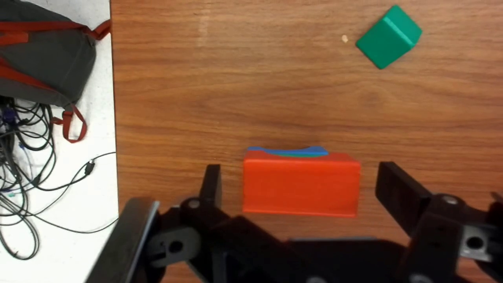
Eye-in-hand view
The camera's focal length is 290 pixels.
**How long is it, the orange block?**
Best guess, 6.7 cm.

**Do you know how wide the orange block is?**
It measures about 3.4 cm.

